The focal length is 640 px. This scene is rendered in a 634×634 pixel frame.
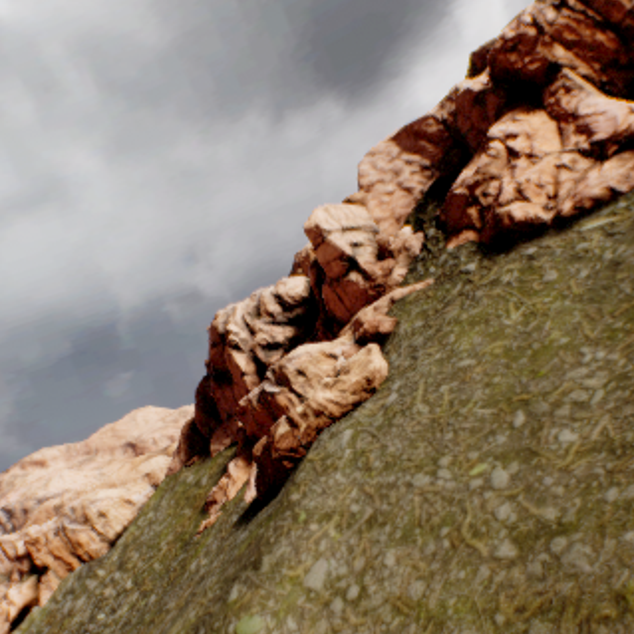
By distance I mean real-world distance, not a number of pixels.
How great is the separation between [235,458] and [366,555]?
83.2 feet

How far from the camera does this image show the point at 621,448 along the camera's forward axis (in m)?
22.0

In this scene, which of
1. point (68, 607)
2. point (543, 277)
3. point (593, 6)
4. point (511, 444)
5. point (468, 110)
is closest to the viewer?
point (511, 444)

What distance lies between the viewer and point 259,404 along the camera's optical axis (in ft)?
156

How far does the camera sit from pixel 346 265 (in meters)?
51.1

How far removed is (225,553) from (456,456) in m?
16.0

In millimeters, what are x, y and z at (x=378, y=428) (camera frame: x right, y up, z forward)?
(3234, -6022, 33019)

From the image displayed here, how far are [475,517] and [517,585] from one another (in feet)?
13.2

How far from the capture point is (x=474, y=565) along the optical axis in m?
22.1

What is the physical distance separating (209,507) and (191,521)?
2752mm

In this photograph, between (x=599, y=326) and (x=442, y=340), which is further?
(x=442, y=340)

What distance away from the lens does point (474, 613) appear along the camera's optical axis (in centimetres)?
2035

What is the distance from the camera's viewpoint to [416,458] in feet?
96.0

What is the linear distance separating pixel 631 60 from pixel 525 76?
21.0 ft

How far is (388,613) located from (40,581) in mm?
51367

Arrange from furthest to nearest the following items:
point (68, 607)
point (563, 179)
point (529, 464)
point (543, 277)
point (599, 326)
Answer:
point (68, 607) > point (563, 179) > point (543, 277) > point (599, 326) > point (529, 464)

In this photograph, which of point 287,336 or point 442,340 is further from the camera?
point 287,336

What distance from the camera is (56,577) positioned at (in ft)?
196

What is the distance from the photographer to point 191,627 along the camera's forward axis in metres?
29.4

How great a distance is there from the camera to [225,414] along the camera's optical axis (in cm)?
6092

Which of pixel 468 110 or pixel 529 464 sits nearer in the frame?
pixel 529 464

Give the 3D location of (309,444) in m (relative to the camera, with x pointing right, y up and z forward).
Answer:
(-0.47, -7.56, 36.29)

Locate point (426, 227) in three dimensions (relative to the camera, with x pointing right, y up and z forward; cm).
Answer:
(823, 638, 4955)
